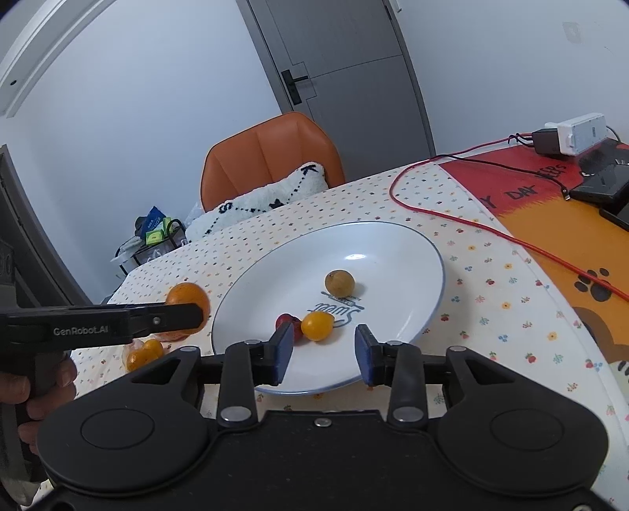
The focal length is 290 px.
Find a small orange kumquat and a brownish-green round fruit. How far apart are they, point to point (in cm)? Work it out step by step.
Small orange kumquat: at (317, 325), depth ≈ 23.4 cm
Brownish-green round fruit: at (339, 283), depth ≈ 26.9 cm
Gap across the image ≈ 3.7 cm
Depth gap = 26.9 − 23.4 = 3.5 cm
Total distance = √(gap across the image² + depth gap²) = √(3.7² + 3.5²) = 5.1 cm
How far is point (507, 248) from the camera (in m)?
0.252
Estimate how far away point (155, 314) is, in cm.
14.9
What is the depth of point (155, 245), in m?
1.910
